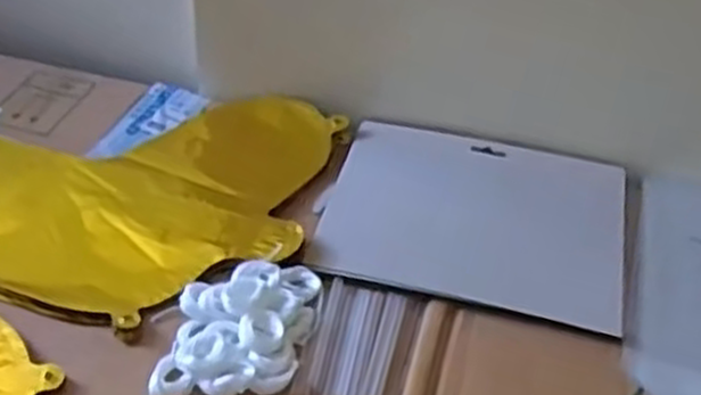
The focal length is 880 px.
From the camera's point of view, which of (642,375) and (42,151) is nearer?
(642,375)

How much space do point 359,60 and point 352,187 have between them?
6.08 inches

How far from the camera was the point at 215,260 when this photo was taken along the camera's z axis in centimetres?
54.2

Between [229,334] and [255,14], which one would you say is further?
[255,14]

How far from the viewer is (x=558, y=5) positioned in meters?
0.720

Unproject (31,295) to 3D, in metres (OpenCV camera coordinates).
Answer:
(-0.193, 0.059, 0.522)

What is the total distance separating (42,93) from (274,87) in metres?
0.184

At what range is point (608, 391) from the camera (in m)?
0.494

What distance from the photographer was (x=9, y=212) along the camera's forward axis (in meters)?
0.571

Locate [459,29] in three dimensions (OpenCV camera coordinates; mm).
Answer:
(89, -139, 729)

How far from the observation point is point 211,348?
482 mm

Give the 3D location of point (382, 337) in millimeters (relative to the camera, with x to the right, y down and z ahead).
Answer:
(18, 81, 514)

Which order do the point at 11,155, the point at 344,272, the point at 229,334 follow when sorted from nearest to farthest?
the point at 229,334, the point at 344,272, the point at 11,155

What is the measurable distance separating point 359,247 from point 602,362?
16.2 centimetres

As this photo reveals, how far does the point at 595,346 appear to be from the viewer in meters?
0.517

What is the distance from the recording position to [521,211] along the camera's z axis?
61.3 cm

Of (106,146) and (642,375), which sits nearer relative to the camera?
(642,375)

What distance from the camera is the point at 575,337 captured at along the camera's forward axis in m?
0.523

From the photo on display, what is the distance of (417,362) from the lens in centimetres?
50.3

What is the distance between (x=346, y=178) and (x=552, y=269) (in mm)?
154

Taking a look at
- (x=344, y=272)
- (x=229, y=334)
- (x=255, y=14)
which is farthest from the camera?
(x=255, y=14)

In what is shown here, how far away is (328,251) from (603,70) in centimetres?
30.4

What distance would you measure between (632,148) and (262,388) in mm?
394
